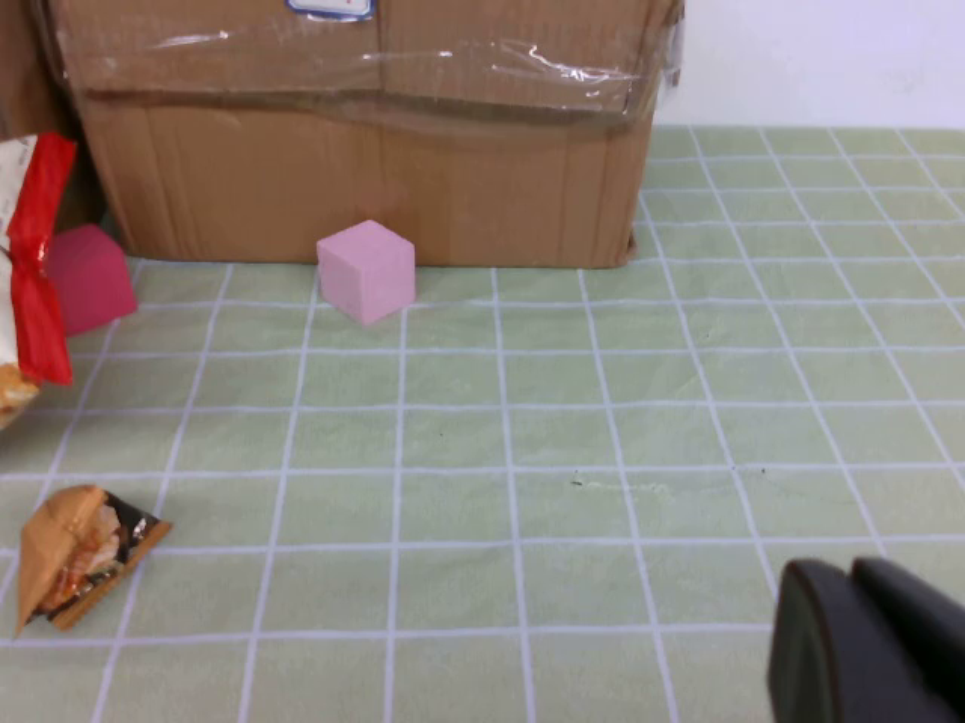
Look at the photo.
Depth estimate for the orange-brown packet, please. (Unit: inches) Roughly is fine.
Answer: 12
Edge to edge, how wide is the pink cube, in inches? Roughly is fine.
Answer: 2
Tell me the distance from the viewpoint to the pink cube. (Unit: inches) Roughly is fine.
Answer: 16
